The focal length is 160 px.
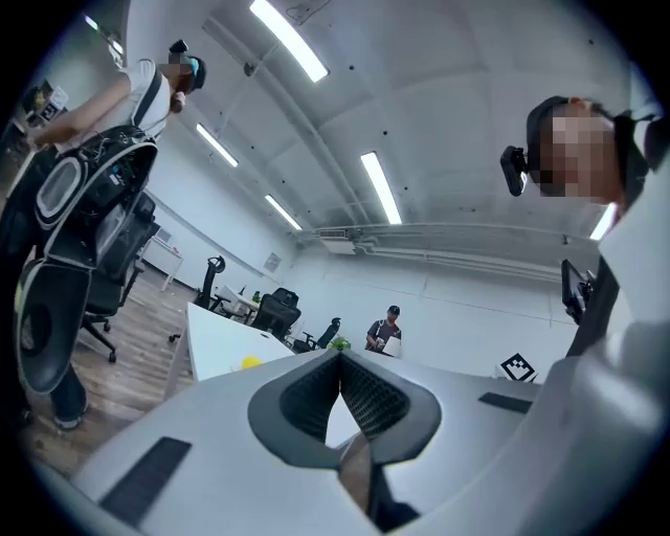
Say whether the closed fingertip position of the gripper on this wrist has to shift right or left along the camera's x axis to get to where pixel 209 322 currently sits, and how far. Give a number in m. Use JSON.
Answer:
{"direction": "left", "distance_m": 0.621}

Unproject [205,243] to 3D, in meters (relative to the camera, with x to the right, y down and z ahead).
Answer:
(-3.516, -0.715, 3.480)

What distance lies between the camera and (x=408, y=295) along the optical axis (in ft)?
9.696

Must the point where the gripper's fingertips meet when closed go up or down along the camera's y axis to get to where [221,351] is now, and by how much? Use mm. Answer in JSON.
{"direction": "down", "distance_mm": 236}

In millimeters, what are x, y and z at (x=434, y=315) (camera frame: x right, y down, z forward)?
(1743, 816, 2511)

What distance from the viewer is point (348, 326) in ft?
10.671

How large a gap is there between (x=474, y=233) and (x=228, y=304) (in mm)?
4343

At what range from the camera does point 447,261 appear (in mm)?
2439

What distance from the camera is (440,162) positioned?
197.2 cm

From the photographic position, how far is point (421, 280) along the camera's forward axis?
298.4 centimetres

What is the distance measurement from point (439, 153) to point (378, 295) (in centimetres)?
283.9

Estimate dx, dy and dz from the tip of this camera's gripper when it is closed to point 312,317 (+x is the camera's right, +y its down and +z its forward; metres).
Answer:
(-0.629, 1.137, 3.711)

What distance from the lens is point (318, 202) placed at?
383.2cm

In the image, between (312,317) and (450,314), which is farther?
(312,317)

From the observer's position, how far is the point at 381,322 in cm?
231.4

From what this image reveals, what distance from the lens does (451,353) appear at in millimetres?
2064

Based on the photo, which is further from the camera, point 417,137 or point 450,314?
point 450,314

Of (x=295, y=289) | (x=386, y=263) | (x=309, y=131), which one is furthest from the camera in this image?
(x=295, y=289)

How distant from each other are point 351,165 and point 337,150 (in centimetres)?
39.2

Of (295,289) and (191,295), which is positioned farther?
(295,289)

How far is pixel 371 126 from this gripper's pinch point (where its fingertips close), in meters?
2.955

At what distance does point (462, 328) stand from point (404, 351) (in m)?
1.066

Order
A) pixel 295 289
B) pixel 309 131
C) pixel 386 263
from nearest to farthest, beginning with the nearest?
pixel 309 131
pixel 386 263
pixel 295 289

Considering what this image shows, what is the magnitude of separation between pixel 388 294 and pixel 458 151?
283.8 cm

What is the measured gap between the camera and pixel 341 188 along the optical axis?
3.110 metres

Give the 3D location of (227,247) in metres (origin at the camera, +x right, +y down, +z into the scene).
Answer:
(-3.094, -0.637, 3.921)

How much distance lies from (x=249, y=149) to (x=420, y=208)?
13.075 feet
